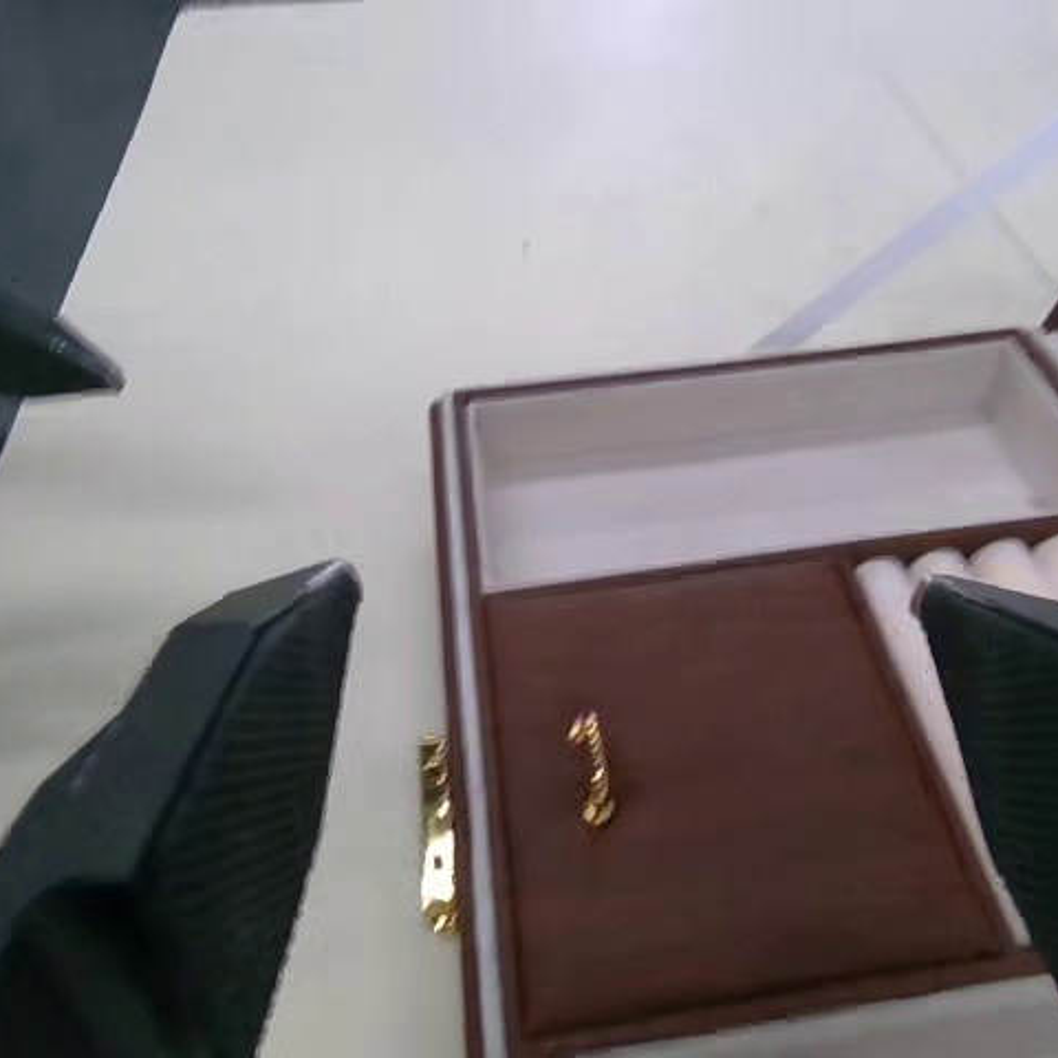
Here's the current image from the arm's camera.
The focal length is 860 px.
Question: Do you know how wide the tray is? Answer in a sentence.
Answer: A grasp on the tray requires a jaw opening of about 7.7 cm.

